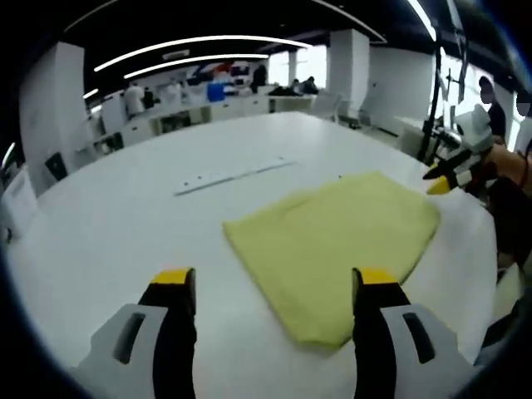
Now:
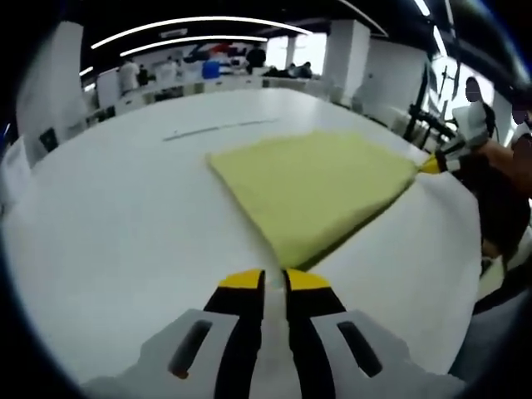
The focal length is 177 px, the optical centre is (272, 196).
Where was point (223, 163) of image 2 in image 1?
[245, 236]
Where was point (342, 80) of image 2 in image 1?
[347, 92]
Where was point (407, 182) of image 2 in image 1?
[430, 228]
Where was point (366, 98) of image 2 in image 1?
[373, 109]
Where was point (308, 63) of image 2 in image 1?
[312, 78]
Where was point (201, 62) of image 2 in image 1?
[205, 84]
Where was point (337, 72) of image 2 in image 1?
[341, 85]
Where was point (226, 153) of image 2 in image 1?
[246, 220]
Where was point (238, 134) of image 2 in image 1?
[255, 187]
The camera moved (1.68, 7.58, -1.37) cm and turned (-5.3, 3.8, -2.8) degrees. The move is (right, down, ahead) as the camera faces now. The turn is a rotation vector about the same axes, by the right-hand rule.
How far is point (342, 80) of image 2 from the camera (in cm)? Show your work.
Same point in image 1: (347, 92)
Lens distortion: too large to triangulate
Depth by eye ~ 326.2 cm
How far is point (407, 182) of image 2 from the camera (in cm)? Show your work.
Same point in image 1: (430, 228)
Lens distortion: too large to triangulate
Depth by eye ~ 25.7 cm
